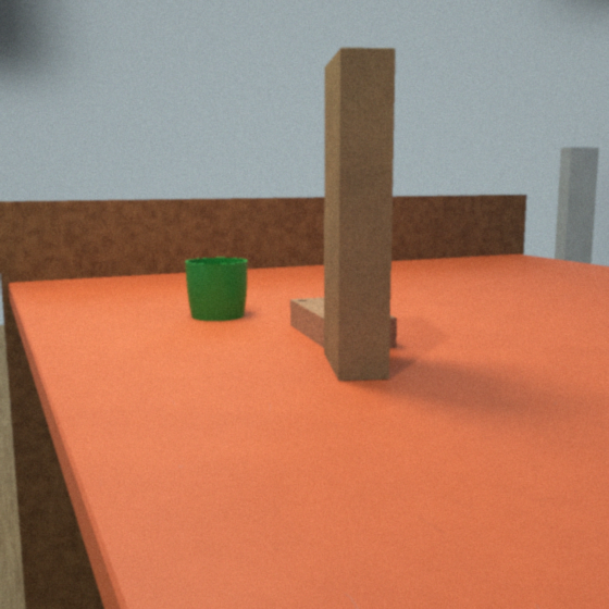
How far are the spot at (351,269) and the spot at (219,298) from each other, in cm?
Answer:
28
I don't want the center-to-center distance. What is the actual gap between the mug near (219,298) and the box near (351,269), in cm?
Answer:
18
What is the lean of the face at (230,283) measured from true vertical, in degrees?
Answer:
2
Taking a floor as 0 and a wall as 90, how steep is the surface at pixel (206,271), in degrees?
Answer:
90
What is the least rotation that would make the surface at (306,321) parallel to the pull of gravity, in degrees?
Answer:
0
